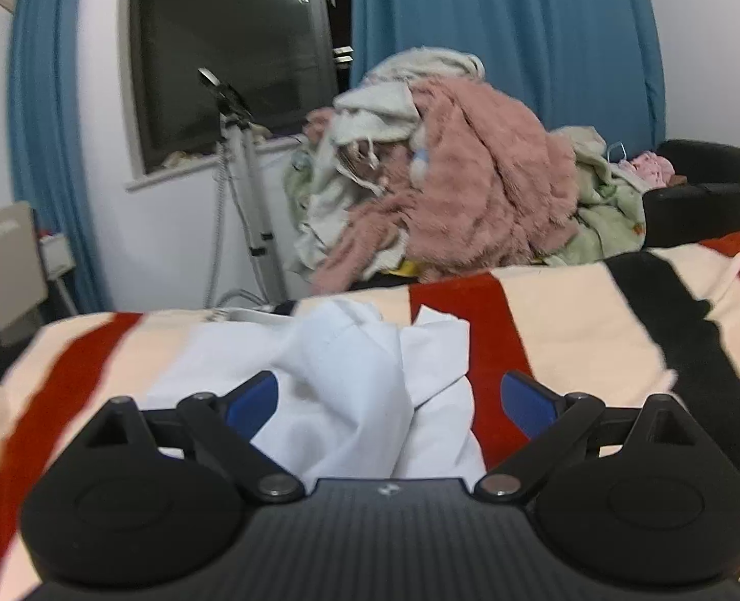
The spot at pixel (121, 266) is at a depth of 1.53 meters.
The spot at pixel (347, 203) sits 0.98 meters from the camera.
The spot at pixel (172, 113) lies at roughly 1.37 meters from the camera.
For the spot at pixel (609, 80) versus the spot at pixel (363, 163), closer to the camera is the spot at pixel (363, 163).
